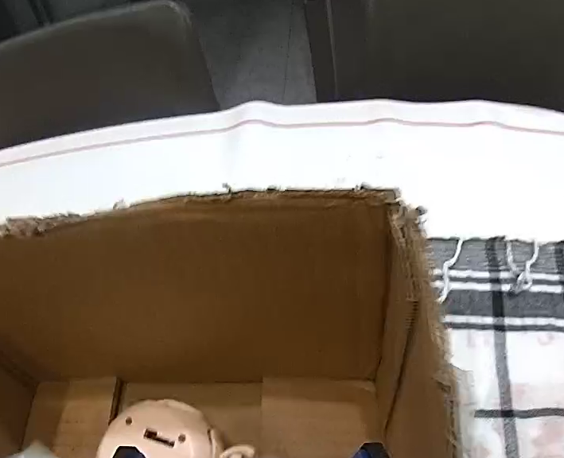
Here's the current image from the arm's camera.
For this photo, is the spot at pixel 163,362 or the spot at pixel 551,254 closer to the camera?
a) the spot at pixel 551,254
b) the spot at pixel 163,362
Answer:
b)
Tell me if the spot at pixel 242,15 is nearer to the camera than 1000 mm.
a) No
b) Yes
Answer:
a)
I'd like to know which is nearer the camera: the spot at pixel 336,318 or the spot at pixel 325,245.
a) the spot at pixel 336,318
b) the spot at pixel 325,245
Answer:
b)
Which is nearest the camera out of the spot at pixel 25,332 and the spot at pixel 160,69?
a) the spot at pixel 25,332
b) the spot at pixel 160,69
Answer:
a)
